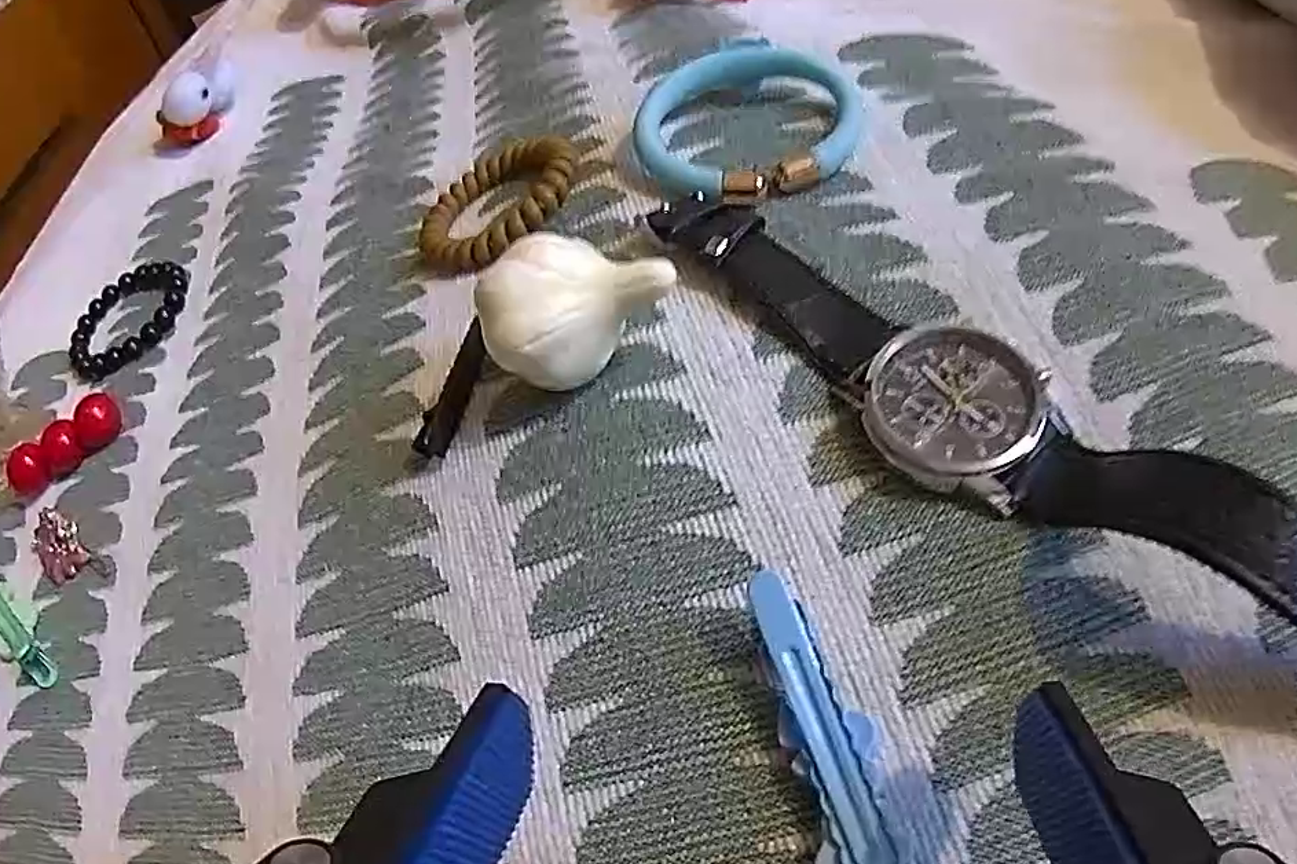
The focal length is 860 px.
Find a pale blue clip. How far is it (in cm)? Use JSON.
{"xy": [835, 742], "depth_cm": 13.4}
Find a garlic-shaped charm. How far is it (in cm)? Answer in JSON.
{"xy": [552, 301], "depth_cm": 16.4}
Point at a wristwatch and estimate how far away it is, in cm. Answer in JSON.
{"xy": [949, 401], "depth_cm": 17.0}
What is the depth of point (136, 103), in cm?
45.4
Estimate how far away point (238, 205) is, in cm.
30.3
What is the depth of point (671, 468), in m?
0.173
